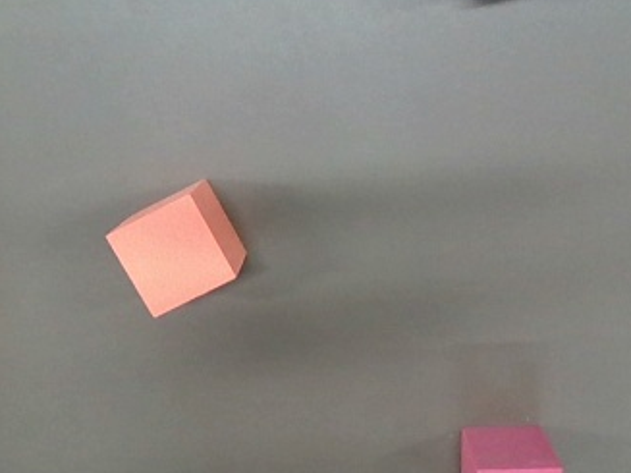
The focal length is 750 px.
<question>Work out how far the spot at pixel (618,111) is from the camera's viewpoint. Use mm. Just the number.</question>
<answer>498</answer>
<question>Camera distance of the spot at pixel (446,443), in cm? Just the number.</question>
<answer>56.1</answer>
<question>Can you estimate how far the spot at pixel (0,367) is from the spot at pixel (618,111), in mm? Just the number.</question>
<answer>473</answer>
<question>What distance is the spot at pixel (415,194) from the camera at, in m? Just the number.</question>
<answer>0.514</answer>
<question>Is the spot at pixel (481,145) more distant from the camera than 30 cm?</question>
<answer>yes</answer>
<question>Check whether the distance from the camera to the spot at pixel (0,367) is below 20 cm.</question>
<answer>no</answer>
